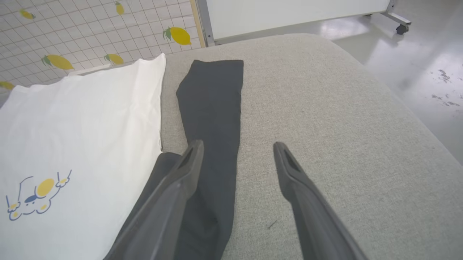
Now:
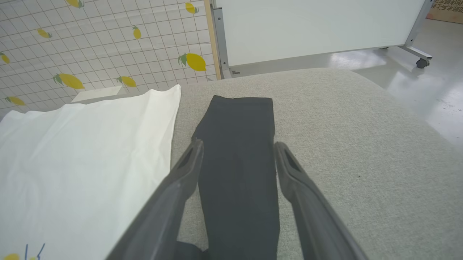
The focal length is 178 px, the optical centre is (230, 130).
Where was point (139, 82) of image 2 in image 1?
[126, 59]
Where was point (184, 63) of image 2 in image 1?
[169, 37]
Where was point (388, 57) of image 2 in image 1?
[372, 25]
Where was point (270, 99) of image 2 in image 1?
[242, 61]
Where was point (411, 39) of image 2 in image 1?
[392, 5]
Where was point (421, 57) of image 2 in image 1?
[400, 23]
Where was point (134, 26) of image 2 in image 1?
[116, 2]
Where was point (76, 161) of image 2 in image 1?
[84, 117]
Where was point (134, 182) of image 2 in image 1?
[133, 126]
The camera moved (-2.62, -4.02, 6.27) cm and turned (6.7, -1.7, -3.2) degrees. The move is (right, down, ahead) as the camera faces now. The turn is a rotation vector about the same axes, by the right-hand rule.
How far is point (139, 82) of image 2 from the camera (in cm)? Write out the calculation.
In image 1: (126, 59)
Lens distortion: small
Without the rotation = (126, 59) rotated by (-6.7, 1.7, 3.2) degrees = (140, 78)
Shift in y = 78 - 82 = -4 px, too small to triangulate
Estimated depth ~ 79.7 cm
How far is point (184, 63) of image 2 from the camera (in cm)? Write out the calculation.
In image 1: (169, 37)
Lens distortion: small
Without the rotation = (169, 37) rotated by (-6.7, 1.7, 3.2) degrees = (182, 60)
Shift in y = 60 - 63 = -3 px, too small to triangulate
Estimated depth ~ 75.4 cm
